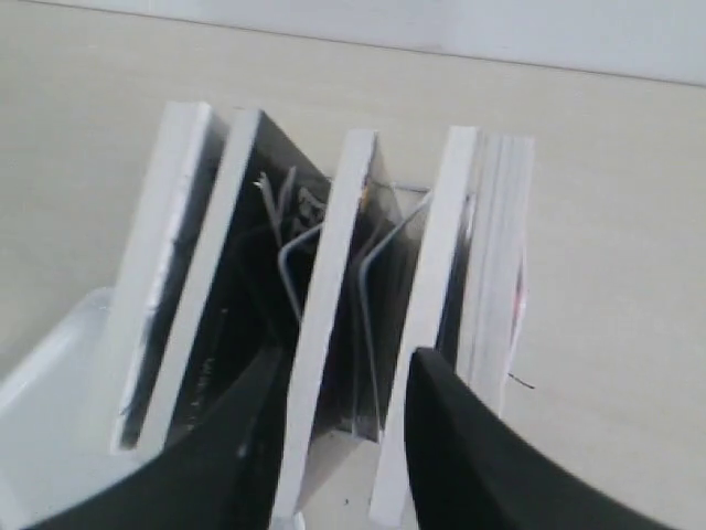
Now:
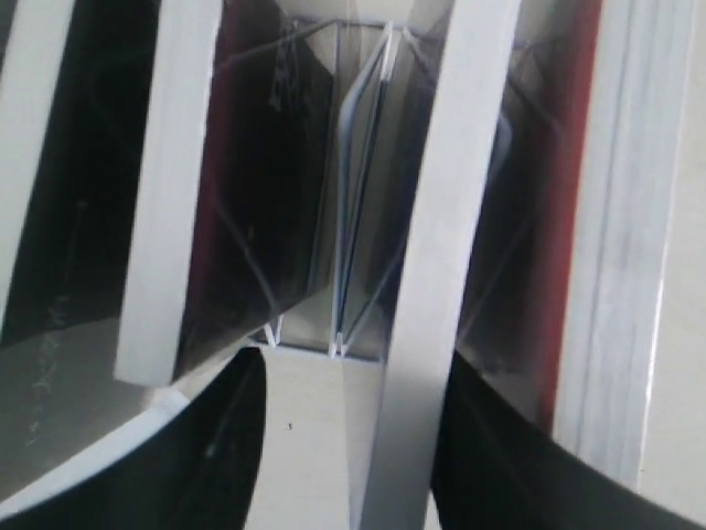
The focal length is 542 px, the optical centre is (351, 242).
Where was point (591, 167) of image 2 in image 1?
[470, 307]
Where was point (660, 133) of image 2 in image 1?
[505, 291]
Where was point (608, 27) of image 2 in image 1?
[480, 238]
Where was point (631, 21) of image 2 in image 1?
[492, 235]
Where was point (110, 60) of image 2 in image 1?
[244, 240]
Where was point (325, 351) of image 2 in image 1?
[377, 439]
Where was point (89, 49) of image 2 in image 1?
[236, 237]
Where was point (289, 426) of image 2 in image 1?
[346, 501]
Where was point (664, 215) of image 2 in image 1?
[507, 334]
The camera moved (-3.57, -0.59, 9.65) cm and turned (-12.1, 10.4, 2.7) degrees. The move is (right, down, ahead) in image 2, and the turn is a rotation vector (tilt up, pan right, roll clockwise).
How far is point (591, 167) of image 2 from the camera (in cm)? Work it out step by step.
Same point in image 1: (470, 307)
Lens distortion: small
Corrected for the turn = (470, 307) rotated by (12.1, -10.4, -2.7) degrees = (369, 188)
Parallax in x = 369 - 591 = -222 px
Pixels from centre = 369 - 351 = 18 px
Depth = (focal length · move right - pixels from centre · move ahead) / parallax = (542 · (-3.57) - 18 · 9.65) / (-222) = (-1934.94 - 173.7) / (-222) = -2108.64 / (-222) = 9.5 cm
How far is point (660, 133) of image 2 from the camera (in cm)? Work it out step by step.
Same point in image 1: (505, 291)
Lens distortion: small
Corrected for the turn = (505, 291) rotated by (12.1, -10.4, -2.7) degrees = (402, 171)
Parallax in x = 402 - 660 = -258 px
Pixels from centre = 402 - 351 = 51 px
Depth = (focal length · move right - pixels from centre · move ahead) / parallax = (542 · (-3.57) - 51 · 9.65) / (-258) = (-1934.94 - 492.15) / (-258) = -2427.09 / (-258) = 9.4 cm
